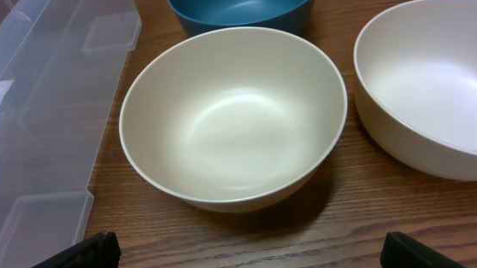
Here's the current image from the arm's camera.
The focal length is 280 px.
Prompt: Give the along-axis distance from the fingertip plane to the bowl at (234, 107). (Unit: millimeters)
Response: 196 mm.

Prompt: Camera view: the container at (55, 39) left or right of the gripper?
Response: Left.

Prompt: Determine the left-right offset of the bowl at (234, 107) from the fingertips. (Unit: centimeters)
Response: Left 1.3 cm.

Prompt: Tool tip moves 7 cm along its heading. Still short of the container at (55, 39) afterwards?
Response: Yes.

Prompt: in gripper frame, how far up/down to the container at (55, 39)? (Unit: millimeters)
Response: Up 59 mm.

